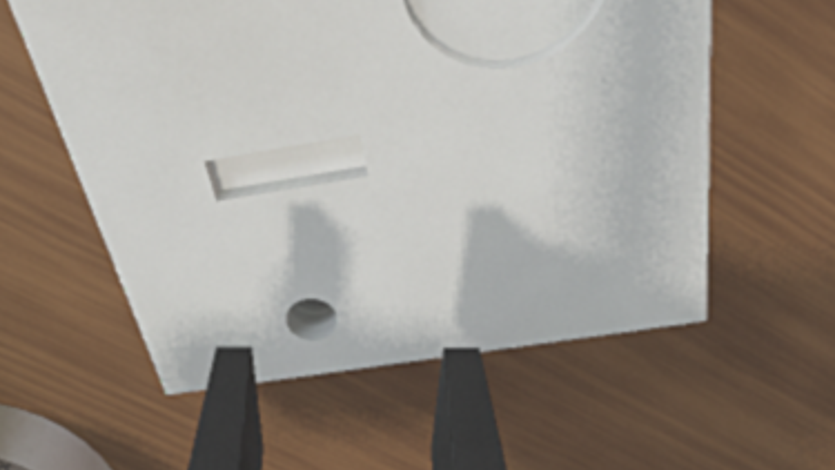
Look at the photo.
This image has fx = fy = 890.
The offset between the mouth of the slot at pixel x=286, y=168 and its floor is 0.4 cm.
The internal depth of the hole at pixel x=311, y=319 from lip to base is 1.0 cm.
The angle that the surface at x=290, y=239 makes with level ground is 0°.
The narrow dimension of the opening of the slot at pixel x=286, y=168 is 0.7 cm.
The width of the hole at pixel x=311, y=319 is 0.9 cm.
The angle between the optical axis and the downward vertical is 32°.
